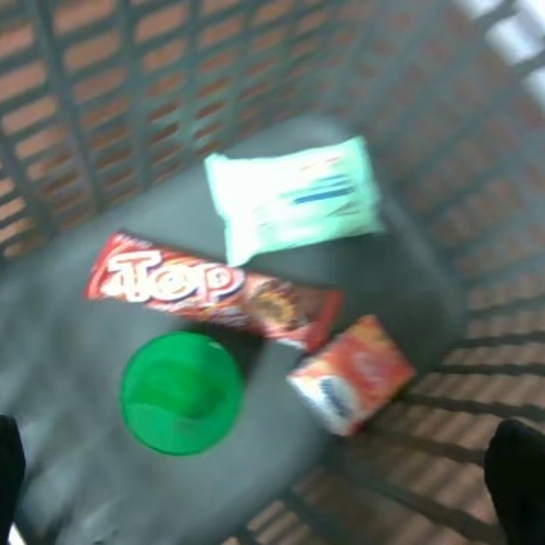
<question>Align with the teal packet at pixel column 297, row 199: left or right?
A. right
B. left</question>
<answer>A. right</answer>
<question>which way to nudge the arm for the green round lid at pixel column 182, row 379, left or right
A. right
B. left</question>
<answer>B. left</answer>
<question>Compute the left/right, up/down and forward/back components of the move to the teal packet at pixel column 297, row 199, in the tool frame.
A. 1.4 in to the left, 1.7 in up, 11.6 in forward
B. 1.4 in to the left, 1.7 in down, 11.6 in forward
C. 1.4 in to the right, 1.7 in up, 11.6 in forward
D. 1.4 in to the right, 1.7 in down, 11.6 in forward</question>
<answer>D. 1.4 in to the right, 1.7 in down, 11.6 in forward</answer>
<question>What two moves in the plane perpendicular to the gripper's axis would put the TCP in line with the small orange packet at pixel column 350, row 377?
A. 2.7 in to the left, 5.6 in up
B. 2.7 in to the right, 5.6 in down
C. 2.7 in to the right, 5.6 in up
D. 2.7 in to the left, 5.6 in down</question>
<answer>B. 2.7 in to the right, 5.6 in down</answer>
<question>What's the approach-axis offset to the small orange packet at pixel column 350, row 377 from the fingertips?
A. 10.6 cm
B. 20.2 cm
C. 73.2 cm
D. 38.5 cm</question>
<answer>B. 20.2 cm</answer>
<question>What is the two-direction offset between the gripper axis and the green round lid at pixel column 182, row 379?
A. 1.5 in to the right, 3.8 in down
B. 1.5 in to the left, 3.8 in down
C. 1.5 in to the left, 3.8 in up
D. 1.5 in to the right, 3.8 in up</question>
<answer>B. 1.5 in to the left, 3.8 in down</answer>
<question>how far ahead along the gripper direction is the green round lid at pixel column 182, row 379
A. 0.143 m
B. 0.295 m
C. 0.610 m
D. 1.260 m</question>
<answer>A. 0.143 m</answer>
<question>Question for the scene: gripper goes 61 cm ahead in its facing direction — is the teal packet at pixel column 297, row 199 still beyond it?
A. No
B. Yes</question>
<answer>A. No</answer>
